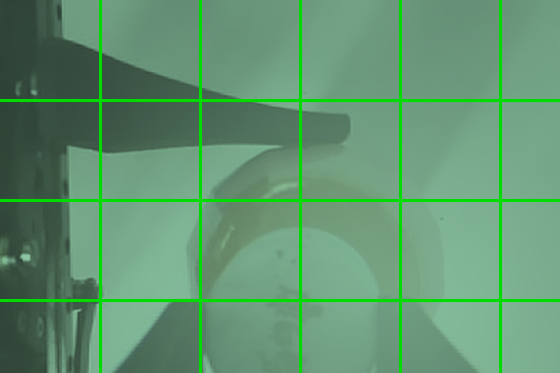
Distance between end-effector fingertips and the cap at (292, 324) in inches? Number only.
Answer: 0.3
